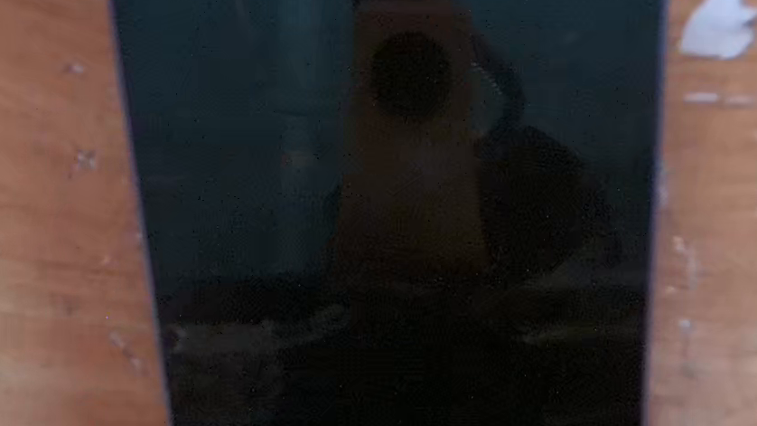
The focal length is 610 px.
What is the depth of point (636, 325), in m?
0.091
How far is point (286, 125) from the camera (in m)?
0.084
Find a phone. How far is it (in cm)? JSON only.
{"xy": [342, 338], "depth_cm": 9.0}
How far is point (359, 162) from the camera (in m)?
0.085
